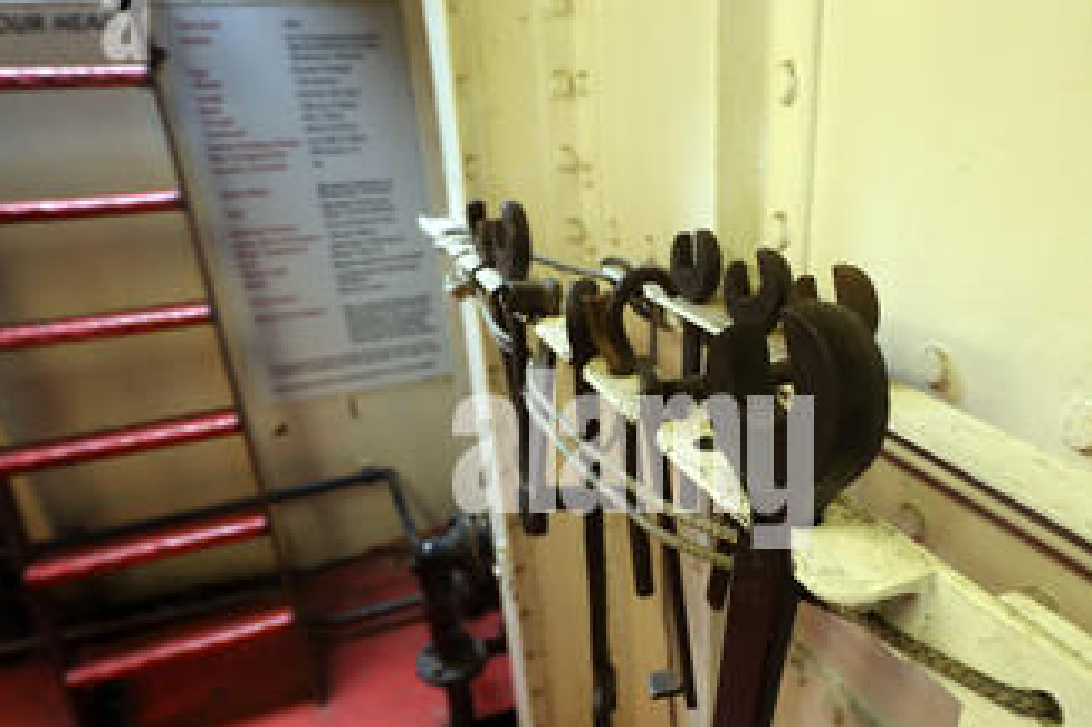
[request] Between the ladder rung near <35, 212> and the open-ended wrench near <768, 577>, which is at greater depth?
[reply] The ladder rung
[request] how long is the printed notice sign near <309, 189> actually, not in the image
[feet]
[reply] 2.4 feet
